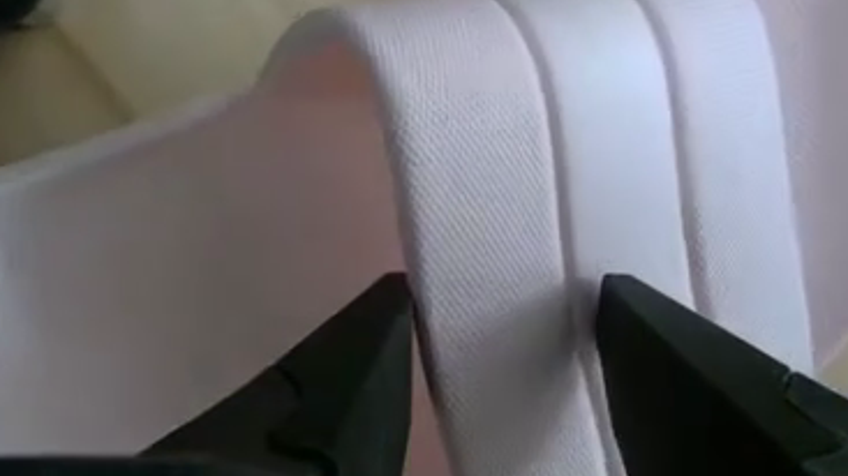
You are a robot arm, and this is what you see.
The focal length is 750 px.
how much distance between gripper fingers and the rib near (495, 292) approx 0.008 meters
